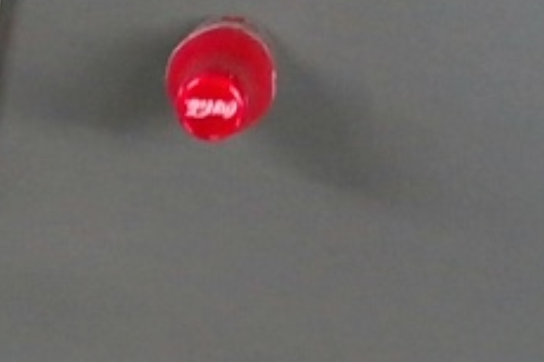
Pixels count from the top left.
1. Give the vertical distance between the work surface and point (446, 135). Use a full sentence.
Relative to the work surface, the height of point (446, 135) is 0.000 m.
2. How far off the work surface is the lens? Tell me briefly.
The camera is 0.543 m above the work surface.
